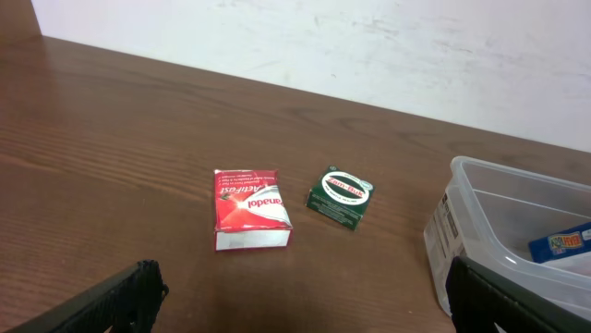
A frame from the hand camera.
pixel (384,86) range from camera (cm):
57.9
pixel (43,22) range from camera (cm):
57.2
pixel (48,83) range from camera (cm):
45.4
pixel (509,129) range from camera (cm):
60.6
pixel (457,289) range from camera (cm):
8.9
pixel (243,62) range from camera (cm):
58.0
